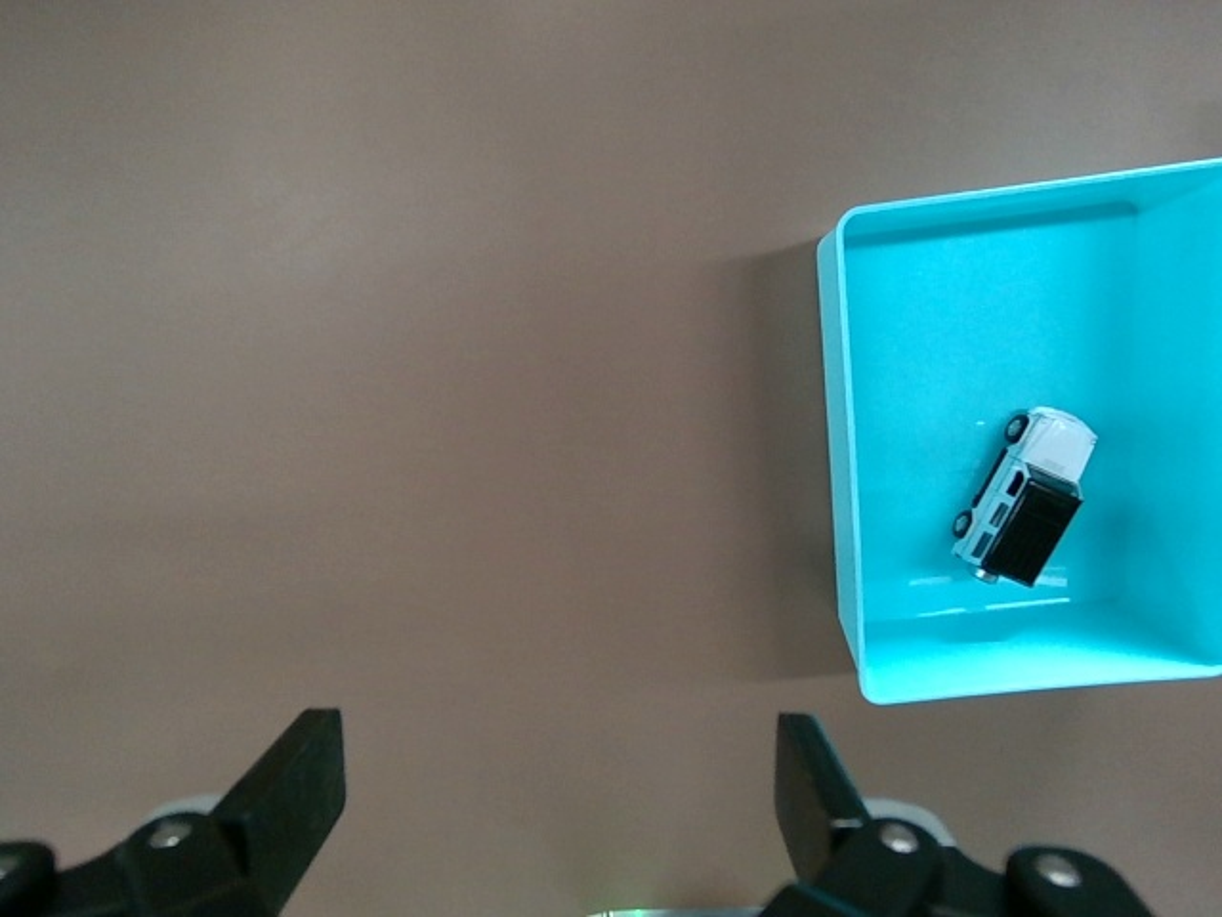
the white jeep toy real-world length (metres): 0.131
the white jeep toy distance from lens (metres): 0.519
